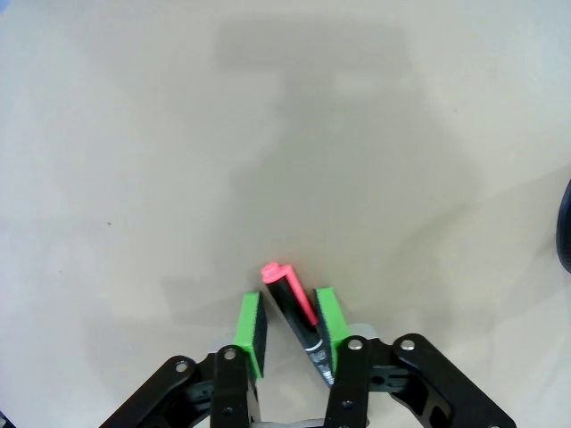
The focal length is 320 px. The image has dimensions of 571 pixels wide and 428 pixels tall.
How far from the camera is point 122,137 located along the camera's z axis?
0.14m

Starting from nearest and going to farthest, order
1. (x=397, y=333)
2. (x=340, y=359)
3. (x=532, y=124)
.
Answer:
(x=340, y=359) < (x=532, y=124) < (x=397, y=333)

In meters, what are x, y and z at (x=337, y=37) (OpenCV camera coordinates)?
(0.021, -0.075, 0.117)

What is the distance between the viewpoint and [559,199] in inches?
5.12

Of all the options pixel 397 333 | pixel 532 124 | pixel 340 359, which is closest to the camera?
pixel 340 359

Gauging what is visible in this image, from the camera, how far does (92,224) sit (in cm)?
15.2

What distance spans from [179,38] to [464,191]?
0.475ft

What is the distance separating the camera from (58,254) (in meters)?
0.16

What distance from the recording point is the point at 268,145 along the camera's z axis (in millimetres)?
134

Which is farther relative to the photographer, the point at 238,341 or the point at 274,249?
the point at 274,249

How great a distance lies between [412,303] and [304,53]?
12.9 centimetres

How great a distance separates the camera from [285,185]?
13.9 centimetres

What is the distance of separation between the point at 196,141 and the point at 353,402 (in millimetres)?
117

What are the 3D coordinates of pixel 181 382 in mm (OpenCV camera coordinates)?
(-34, 53, 93)

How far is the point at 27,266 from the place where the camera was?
167 mm

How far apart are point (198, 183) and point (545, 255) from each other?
0.19m

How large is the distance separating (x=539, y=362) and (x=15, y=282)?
0.39 metres

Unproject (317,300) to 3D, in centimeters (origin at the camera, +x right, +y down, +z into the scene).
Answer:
(1.4, 3.7, 14.7)

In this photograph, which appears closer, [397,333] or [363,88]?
[363,88]

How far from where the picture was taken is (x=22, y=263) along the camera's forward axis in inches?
6.58

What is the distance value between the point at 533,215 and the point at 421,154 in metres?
0.07

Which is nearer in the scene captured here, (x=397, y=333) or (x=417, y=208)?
(x=417, y=208)

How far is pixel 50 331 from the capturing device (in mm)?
185
